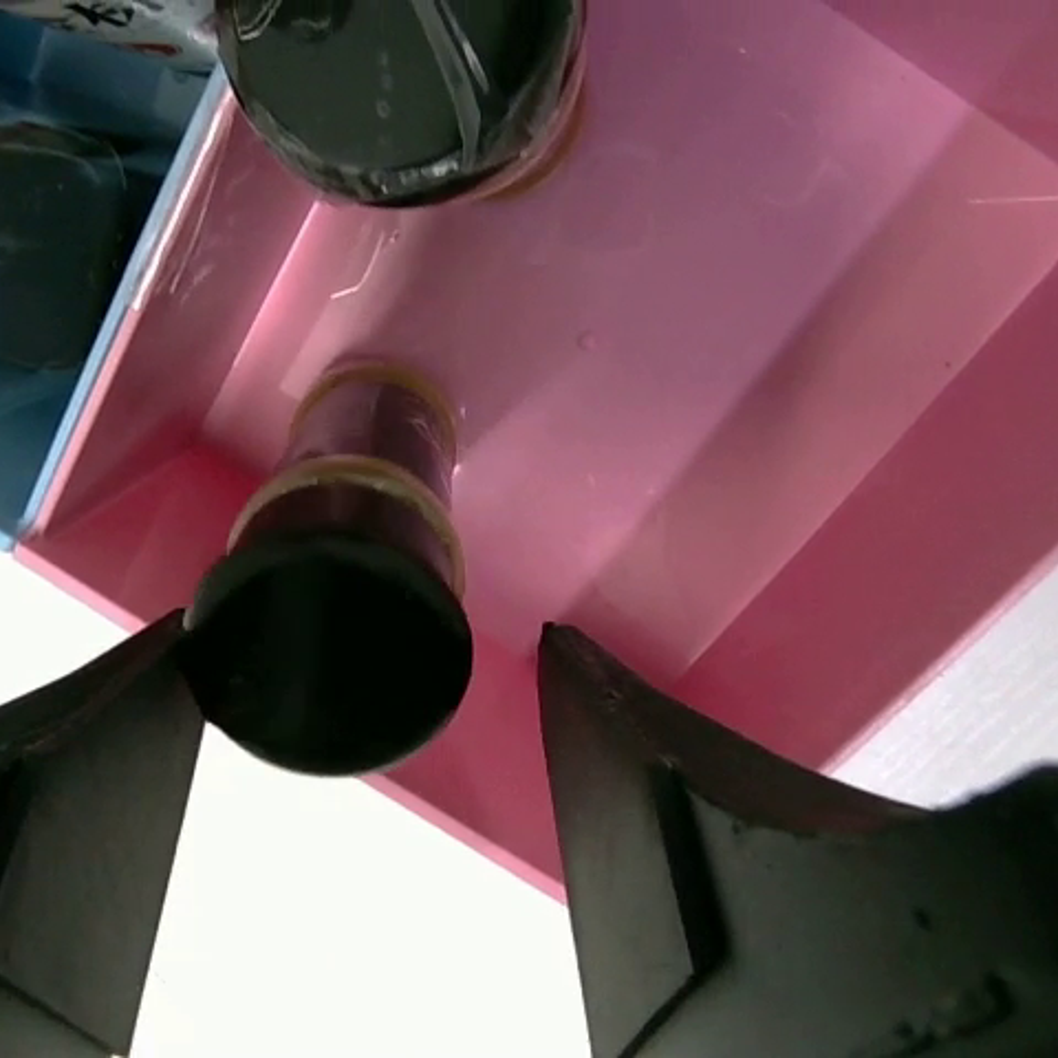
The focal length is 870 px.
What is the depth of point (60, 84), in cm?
20.2
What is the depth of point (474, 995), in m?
0.283
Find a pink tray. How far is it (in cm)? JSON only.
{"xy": [774, 362], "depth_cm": 19.6}
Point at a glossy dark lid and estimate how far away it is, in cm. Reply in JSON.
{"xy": [393, 100], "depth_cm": 9.3}
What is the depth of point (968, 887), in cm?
4.0
